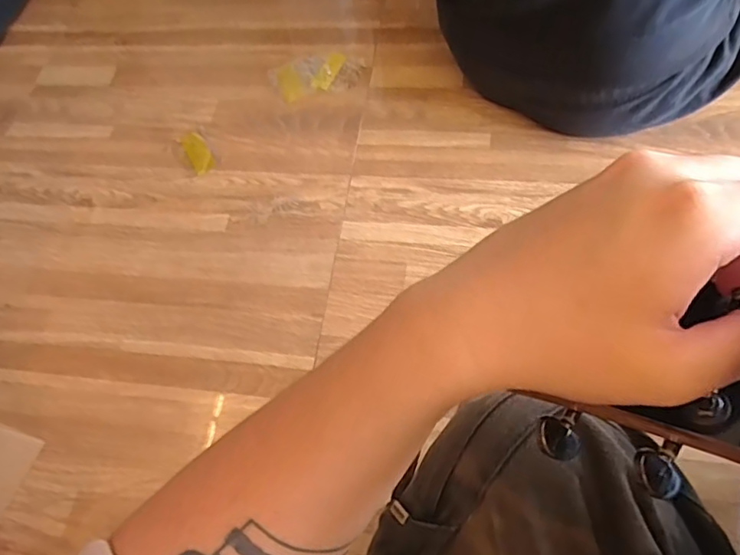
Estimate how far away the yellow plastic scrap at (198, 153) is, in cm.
82.8
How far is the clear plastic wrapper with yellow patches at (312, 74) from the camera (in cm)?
86.9
